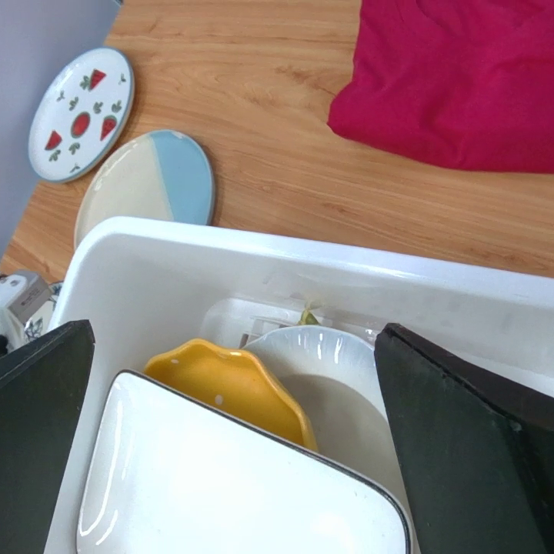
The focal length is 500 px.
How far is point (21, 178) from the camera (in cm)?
77.4
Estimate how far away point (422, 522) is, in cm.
11.3
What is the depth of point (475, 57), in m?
0.387
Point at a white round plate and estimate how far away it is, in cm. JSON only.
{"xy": [83, 110], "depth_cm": 70.4}
